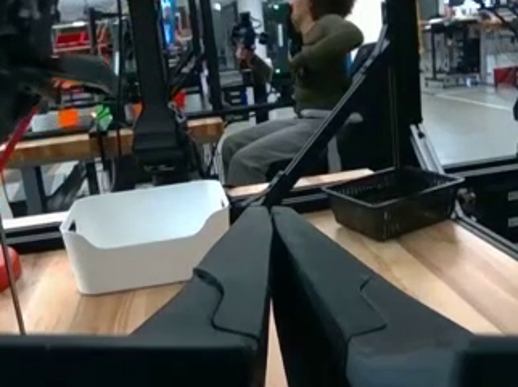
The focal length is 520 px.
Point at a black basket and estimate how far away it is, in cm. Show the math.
Pixel: (391, 203)
Edges: (336, 220), (462, 181)
Size in the image = √((462 - 336)² + (220 - 181)²) = 132 px
True size ≈ 17.1 cm
Distance = focal length × true size / size in the image = 520 × 17.1 / 132 = 67.4 cm
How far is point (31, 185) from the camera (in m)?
1.81
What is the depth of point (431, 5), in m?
5.10
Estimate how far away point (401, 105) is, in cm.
76.9
